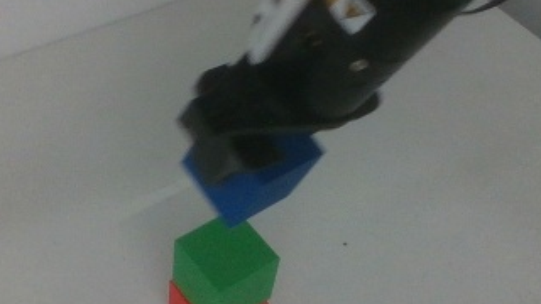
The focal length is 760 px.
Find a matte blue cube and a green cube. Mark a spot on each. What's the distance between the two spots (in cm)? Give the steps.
Matte blue cube: at (249, 191), depth ≈ 37.4 cm
Green cube: at (222, 262), depth ≈ 48.5 cm
Offset in the image plane ≈ 5.0 cm
Depth offset = 48.5 - 37.4 = 11.1 cm
Total distance = √(offset in the image plane² + depth offset²) = √(5.0² + 11.1²) = 12.2 cm
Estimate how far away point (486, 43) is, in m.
0.814
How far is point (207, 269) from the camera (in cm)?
48.0
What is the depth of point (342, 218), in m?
0.648
